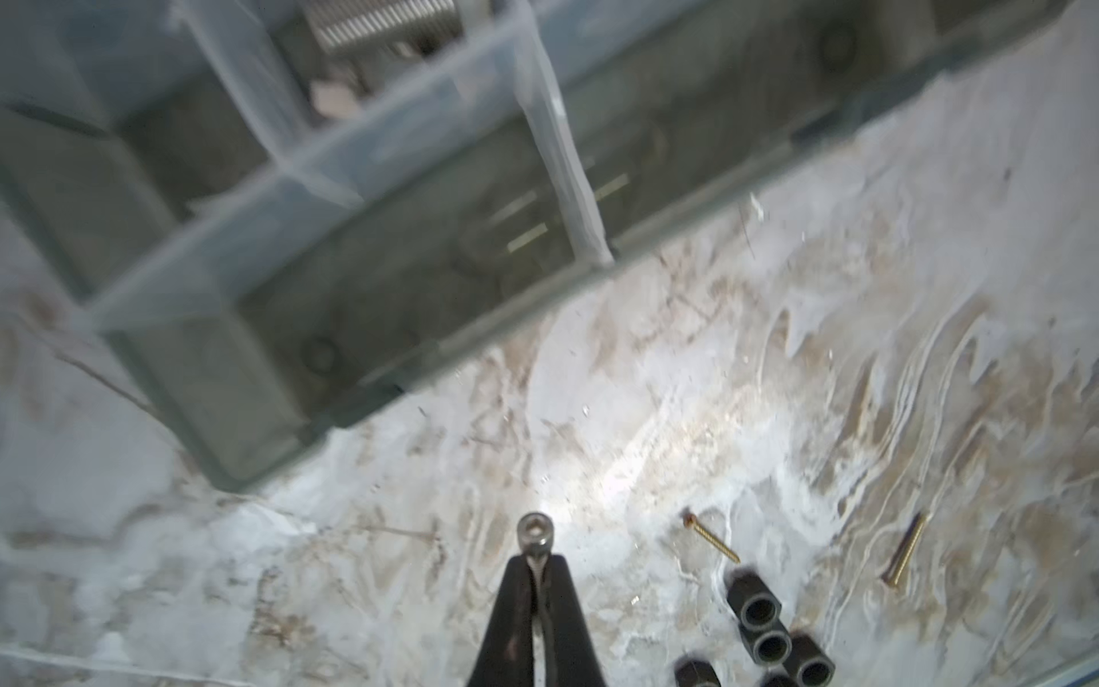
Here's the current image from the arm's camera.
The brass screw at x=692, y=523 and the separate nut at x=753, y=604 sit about 2 inches from each other.
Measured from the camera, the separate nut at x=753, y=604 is 8 inches away.
